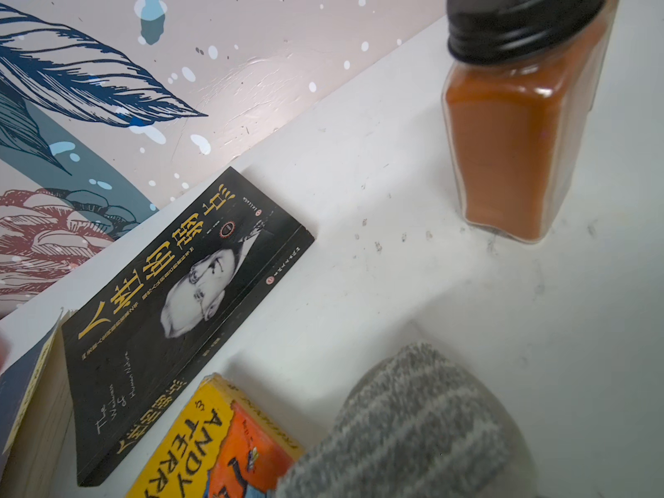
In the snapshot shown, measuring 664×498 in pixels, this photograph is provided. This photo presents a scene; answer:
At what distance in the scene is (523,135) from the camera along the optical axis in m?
0.091

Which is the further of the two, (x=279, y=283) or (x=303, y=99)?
(x=303, y=99)

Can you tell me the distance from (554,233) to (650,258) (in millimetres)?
33

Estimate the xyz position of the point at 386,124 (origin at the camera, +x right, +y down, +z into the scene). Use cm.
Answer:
(4.9, -10.3, 24.8)

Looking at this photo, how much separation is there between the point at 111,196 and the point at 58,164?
58mm

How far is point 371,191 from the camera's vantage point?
203 millimetres

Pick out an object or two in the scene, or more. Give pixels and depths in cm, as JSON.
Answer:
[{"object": "black book", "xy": [171, 311], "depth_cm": 20.5}]

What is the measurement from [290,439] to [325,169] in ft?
0.628

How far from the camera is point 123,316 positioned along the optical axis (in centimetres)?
22.8

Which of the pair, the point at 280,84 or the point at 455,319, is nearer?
the point at 455,319

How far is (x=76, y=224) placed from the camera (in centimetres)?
39.4

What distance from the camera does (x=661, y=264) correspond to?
0.103m

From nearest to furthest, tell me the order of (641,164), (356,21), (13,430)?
(641,164) < (13,430) < (356,21)

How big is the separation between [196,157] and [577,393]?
0.421 metres

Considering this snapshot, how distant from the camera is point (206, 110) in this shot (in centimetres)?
34.6

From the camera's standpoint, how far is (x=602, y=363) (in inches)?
3.82

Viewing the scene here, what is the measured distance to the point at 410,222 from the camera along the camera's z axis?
6.77 inches

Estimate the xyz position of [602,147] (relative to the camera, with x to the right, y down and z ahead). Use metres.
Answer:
(0.139, -0.048, 0.138)
